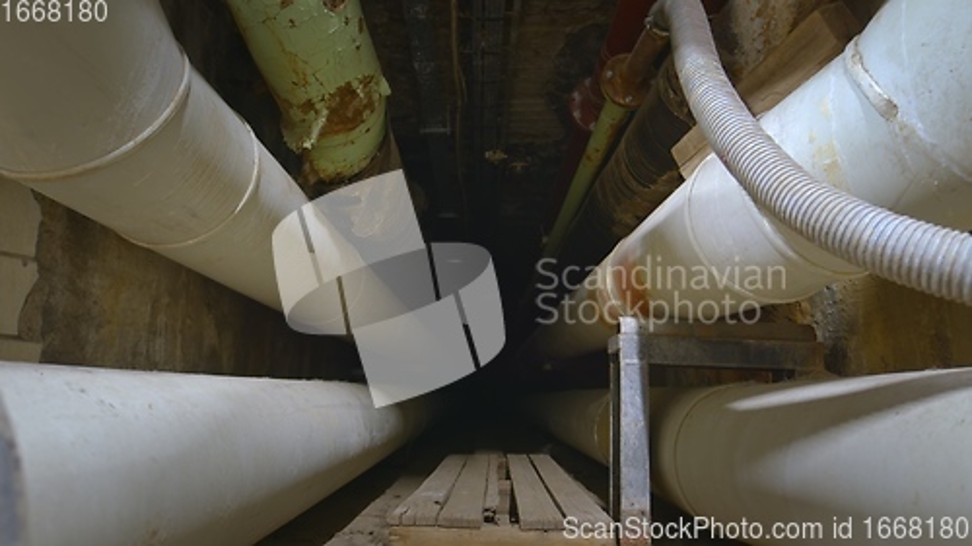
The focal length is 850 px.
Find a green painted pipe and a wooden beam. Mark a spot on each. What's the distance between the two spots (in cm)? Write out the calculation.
Green painted pipe: pixel (588, 171), depth ~ 360.2 cm
Wooden beam: pixel (568, 492), depth ~ 264.5 cm
Gap across the image ~ 113.0 cm
Depth gap = 360.2 - 264.5 = 95.7 cm
Distance = sqrt(gap across the image**2 + depth gap**2) = sqrt(113.0**2 + 95.7**2) = 148.1 cm
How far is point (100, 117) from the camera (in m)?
1.682
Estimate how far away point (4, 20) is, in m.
1.484
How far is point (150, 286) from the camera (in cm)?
256.5
